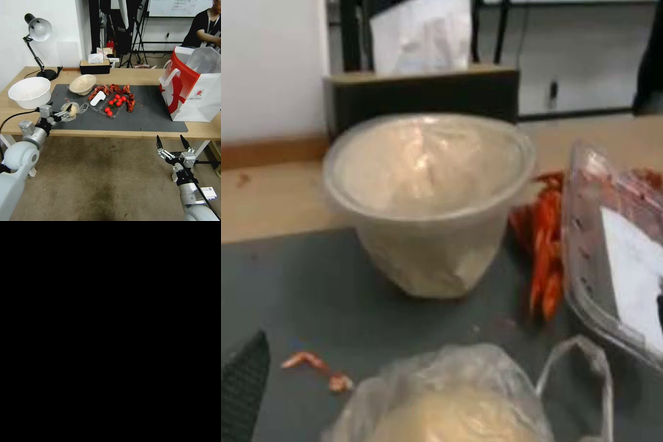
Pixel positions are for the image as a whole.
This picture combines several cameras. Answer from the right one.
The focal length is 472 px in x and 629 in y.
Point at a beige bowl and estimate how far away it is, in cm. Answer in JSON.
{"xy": [428, 196], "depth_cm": 40.0}
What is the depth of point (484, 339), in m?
0.299
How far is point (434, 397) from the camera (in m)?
0.165
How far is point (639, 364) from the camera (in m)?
0.274
